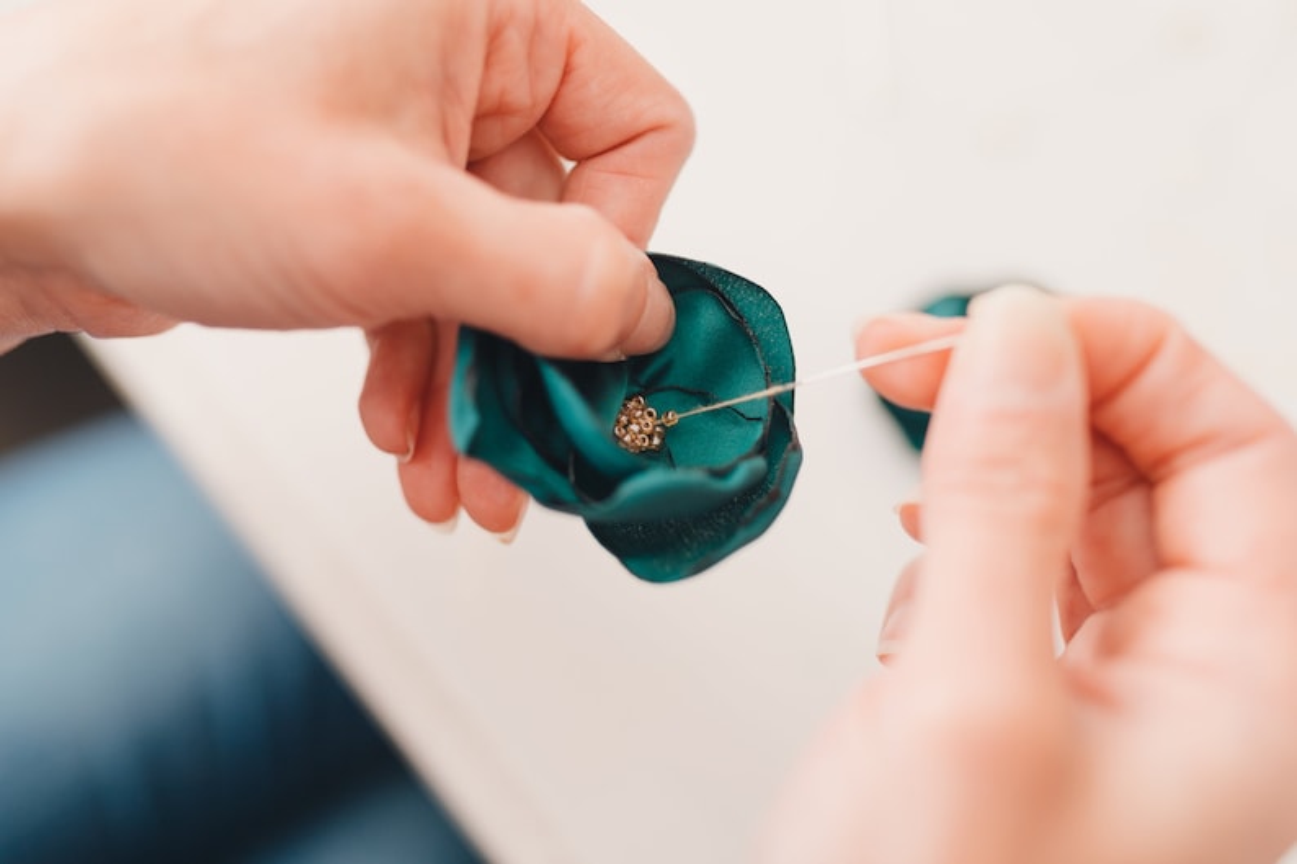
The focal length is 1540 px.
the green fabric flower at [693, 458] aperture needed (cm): 5
